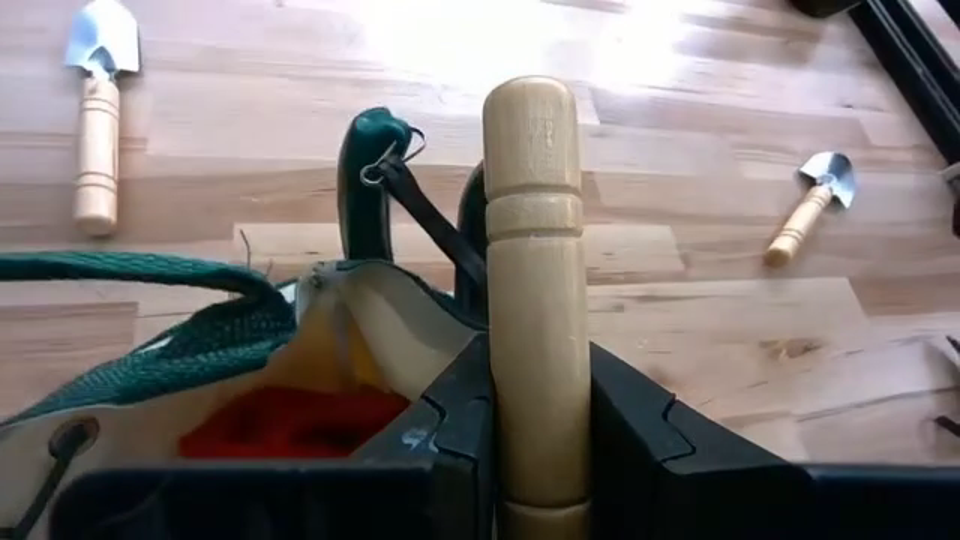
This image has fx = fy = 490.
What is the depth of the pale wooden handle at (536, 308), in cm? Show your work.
Actual span ~ 1.7 cm
Edges: (489, 311), (586, 306)
Span in the image = sqrt((586 - 489)**2 + (311 - 306)**2) = 97 px
Depth = focal length * actual span / span in the image = 490 * 1.7 / 97 = 8.6 cm
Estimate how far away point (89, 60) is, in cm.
27.7
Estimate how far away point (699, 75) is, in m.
0.435
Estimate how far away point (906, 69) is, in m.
0.517
